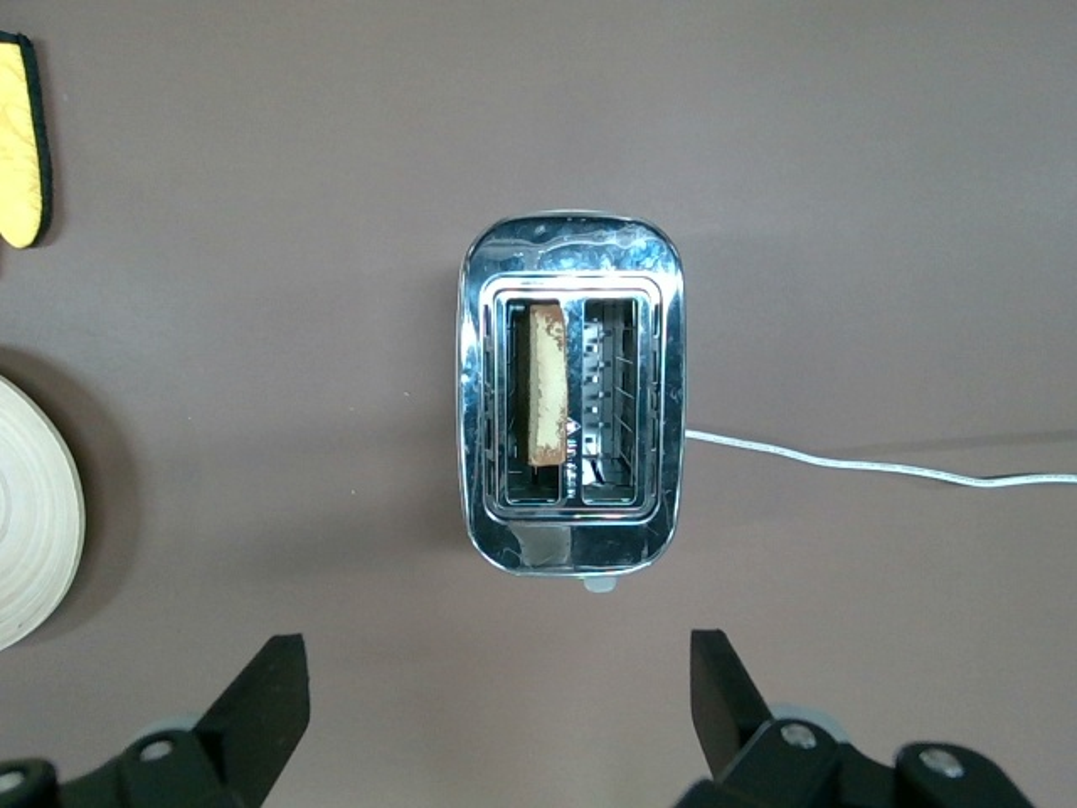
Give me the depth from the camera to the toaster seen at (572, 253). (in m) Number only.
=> 0.422
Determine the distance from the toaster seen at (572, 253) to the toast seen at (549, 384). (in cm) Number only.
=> 8.6
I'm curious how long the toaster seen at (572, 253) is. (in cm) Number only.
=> 24.7
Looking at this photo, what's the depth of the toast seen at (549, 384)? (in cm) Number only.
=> 42.3
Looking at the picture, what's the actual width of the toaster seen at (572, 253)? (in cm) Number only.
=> 15.4
